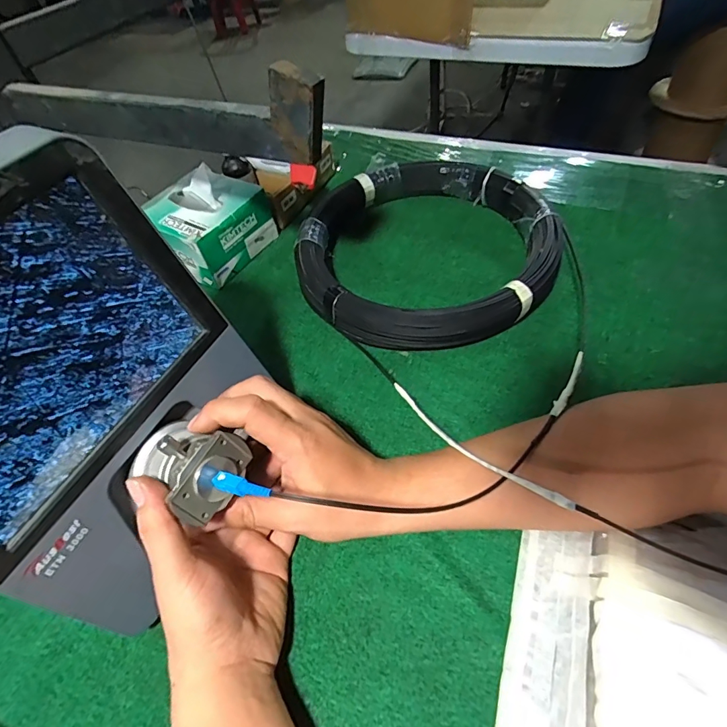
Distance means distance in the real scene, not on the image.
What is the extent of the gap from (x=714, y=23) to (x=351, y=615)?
2211 millimetres

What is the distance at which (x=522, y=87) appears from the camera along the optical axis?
201.3cm

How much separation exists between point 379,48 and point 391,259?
76.1 centimetres

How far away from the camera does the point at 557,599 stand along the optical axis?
0.295 meters

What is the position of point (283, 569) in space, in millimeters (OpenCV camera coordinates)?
(-57, 150, 332)

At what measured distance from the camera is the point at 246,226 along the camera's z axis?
1.735 ft

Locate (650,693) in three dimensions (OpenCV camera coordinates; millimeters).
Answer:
(156, 177, 236)

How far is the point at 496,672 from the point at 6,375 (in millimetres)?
335

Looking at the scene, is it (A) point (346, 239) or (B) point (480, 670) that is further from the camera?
(A) point (346, 239)

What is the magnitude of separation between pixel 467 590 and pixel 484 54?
1.104 metres

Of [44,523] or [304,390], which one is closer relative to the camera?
[44,523]

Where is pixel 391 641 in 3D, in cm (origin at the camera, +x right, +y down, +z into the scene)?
(2.0, 18.7, 30.4)

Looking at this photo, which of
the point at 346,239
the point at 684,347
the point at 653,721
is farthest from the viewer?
the point at 346,239

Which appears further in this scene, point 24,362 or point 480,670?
point 480,670

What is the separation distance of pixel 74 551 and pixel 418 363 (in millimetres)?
300

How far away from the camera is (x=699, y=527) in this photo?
310mm

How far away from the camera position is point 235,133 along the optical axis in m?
0.361

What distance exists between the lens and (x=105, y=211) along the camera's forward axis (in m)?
0.259

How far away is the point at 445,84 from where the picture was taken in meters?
1.919

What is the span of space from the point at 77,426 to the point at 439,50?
109.4 cm

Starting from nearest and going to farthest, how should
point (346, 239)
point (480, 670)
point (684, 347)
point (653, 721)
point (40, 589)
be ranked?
point (653, 721)
point (40, 589)
point (480, 670)
point (684, 347)
point (346, 239)

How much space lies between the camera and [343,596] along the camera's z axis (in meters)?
0.325

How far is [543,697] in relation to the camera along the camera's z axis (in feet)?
0.870
